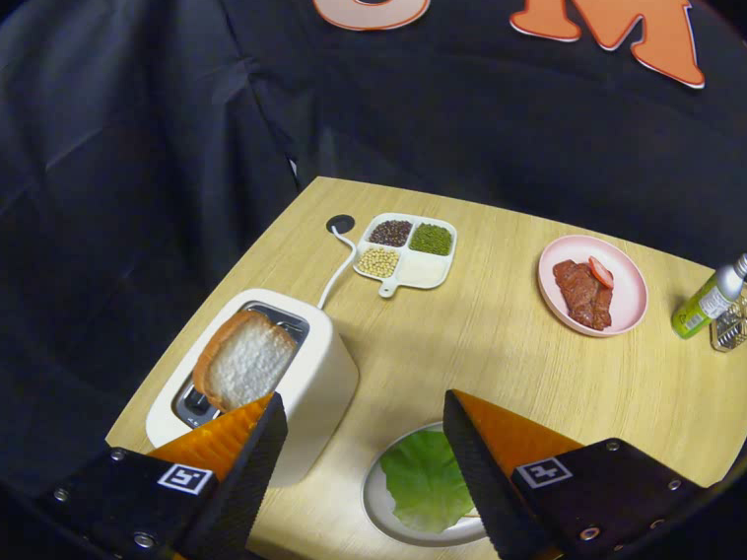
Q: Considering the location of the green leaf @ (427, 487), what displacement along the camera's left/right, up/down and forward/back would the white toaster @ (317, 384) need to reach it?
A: right by 10.5 centimeters; down by 15.2 centimeters; forward by 0.5 centimeters
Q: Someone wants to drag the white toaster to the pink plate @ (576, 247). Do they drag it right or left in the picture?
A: right
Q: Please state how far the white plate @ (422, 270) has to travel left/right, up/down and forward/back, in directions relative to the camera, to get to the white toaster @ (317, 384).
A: left by 12.8 centimeters; down by 10.7 centimeters; back by 23.6 centimeters
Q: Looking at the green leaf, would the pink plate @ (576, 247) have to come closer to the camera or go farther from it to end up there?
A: closer
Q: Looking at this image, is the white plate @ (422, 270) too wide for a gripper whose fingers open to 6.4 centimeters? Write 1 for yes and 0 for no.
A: 1
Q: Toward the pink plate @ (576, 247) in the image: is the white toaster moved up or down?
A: up
